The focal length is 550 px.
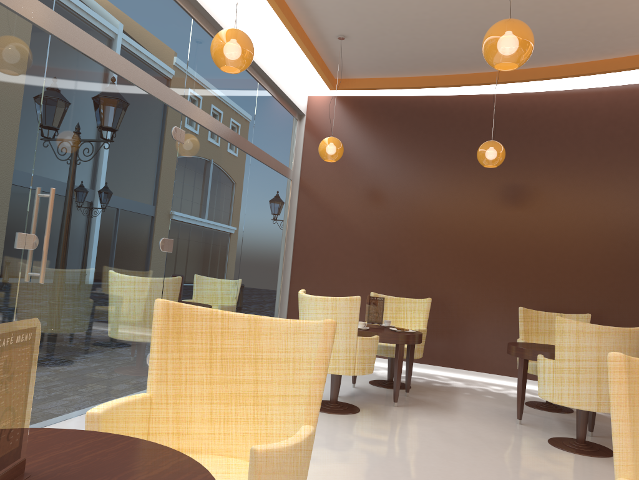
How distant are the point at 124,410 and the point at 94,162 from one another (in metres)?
2.51

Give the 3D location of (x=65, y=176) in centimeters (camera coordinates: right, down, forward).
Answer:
(-168, -42, 366)

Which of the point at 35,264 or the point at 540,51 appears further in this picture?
the point at 540,51

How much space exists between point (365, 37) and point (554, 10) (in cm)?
207

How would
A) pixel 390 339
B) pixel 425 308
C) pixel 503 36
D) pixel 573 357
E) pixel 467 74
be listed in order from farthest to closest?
1. pixel 467 74
2. pixel 425 308
3. pixel 390 339
4. pixel 573 357
5. pixel 503 36

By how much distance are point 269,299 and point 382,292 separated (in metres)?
1.56

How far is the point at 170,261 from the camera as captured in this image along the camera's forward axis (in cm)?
501

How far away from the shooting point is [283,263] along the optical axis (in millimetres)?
8007

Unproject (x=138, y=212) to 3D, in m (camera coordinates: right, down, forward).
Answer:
(-1.47, -0.23, 4.49)

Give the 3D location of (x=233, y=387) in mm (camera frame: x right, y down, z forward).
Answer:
(-328, 557, 2098)

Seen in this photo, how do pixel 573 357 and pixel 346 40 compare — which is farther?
pixel 346 40

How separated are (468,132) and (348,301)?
13.0 feet

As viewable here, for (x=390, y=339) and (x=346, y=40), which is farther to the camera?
(x=346, y=40)

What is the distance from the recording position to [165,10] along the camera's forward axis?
4.65m

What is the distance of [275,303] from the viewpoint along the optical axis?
7.80 meters

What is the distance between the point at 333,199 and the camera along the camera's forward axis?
8023mm

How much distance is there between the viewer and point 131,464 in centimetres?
130

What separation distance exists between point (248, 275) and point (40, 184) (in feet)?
11.6

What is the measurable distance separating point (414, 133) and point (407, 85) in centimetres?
66

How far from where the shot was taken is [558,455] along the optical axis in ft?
13.4

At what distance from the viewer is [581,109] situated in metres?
6.96

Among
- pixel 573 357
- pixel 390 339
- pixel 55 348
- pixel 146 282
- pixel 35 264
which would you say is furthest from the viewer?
pixel 390 339

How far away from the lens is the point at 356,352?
466 cm
